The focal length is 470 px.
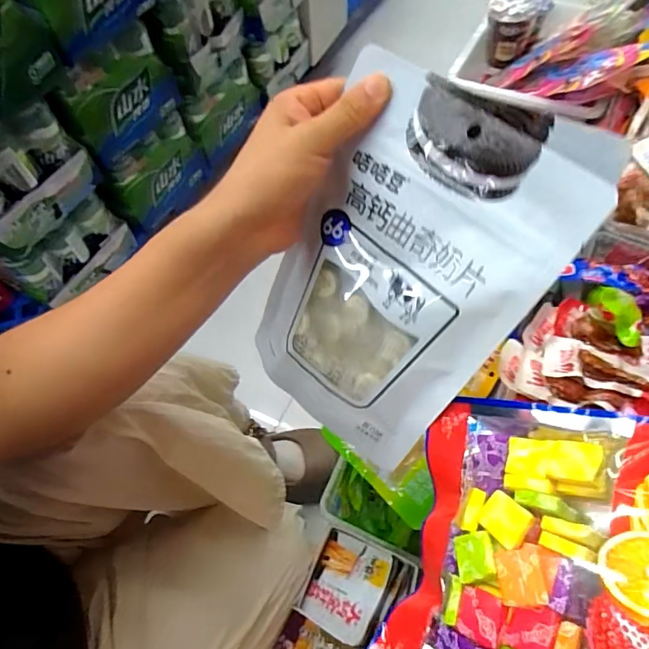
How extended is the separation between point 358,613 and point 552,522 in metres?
0.371

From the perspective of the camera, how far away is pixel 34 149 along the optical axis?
26.51 inches

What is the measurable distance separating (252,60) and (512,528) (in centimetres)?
107.2

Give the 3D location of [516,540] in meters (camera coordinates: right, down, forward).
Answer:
(0.095, 0.107, 0.233)

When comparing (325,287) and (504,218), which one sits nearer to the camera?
(504,218)

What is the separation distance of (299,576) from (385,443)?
29.1 cm

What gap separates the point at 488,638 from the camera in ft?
0.727

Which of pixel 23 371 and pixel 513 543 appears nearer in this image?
pixel 513 543

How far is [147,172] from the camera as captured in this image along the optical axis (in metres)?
0.858

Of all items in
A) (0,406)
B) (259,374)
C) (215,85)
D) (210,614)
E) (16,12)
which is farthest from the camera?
(259,374)

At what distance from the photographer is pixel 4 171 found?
0.657m

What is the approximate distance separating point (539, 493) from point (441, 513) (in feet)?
0.224

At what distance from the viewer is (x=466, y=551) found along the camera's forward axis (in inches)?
9.64

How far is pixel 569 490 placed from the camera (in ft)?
0.768

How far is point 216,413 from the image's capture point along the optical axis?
0.465 m

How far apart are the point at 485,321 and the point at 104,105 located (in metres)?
0.728

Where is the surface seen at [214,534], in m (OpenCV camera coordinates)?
(-0.122, 0.233, 0.522)

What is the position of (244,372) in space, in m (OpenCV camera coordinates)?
(-0.221, 0.133, 1.295)

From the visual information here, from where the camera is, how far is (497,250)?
25.7 centimetres

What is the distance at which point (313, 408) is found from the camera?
0.359 metres

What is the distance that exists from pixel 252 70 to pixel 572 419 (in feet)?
3.463

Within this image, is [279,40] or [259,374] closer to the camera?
[279,40]

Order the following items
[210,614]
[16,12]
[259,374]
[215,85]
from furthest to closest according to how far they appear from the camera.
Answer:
[259,374]
[215,85]
[16,12]
[210,614]
